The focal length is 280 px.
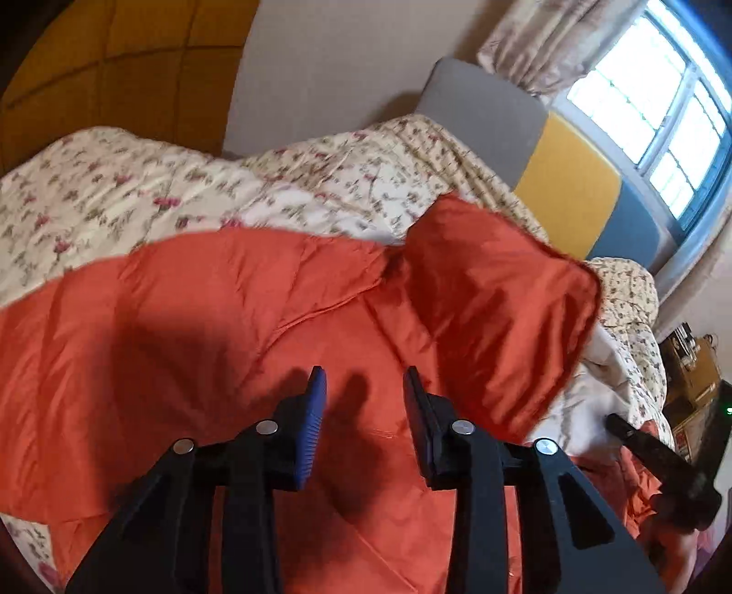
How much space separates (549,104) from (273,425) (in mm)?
1178

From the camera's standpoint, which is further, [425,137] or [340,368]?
[425,137]

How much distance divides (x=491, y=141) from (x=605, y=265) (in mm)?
589

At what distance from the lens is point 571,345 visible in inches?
4.55

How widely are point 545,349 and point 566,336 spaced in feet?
0.05

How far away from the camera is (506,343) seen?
12.7 centimetres

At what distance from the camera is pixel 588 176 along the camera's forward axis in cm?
63.9

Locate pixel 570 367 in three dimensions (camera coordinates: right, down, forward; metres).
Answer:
(0.102, 0.031, 0.112)

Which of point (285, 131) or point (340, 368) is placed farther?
point (285, 131)

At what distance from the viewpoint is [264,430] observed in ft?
0.22

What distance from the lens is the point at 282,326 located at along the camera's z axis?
145mm

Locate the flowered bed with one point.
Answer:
[114,182]

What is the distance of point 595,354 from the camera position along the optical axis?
8.93 inches

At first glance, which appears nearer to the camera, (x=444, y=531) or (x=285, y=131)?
(x=444, y=531)

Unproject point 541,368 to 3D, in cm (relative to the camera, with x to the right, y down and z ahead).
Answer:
(8.7, 3.1, 11.8)

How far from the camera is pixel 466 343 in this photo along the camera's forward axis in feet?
0.47

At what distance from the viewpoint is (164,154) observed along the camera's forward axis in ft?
0.81

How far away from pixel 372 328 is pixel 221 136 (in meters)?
1.58
